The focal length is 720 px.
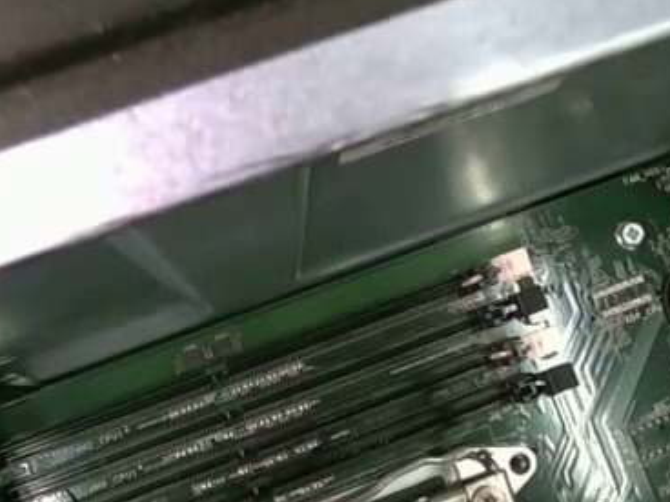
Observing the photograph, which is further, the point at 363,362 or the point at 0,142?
the point at 363,362

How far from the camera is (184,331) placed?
19.0cm

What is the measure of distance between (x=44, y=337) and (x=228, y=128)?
0.128 meters

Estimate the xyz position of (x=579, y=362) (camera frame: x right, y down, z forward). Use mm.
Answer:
(67, 31, 196)

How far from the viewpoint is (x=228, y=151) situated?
0.043 m

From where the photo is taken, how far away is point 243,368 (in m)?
0.188

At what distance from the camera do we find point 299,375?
0.188 meters

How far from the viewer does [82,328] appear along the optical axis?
159 millimetres

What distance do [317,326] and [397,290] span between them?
0.024 meters

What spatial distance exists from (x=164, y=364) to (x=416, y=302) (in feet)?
0.225

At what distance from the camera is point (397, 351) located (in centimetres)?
19.1

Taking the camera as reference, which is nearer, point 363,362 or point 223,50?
point 223,50

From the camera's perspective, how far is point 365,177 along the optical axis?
106mm

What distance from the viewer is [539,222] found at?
202mm

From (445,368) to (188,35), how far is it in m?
0.157

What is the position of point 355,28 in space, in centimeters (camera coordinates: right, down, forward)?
(0.1, -1.3, 4.5)

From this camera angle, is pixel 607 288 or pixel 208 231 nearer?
pixel 208 231

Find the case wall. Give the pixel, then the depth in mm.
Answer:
[297,115], 44 mm
